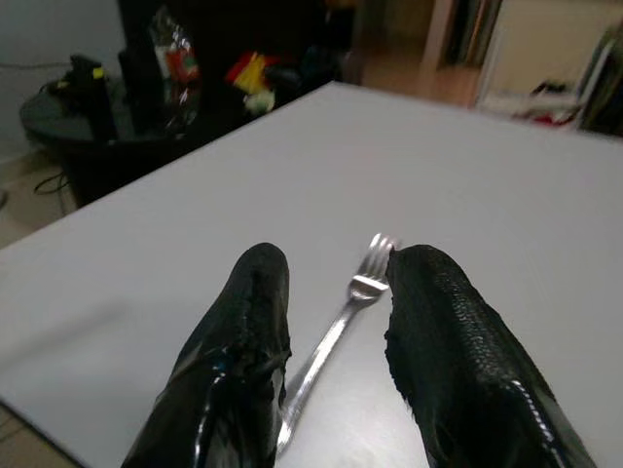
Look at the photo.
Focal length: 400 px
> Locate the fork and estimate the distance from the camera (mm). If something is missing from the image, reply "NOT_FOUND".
(335, 331), 288 mm
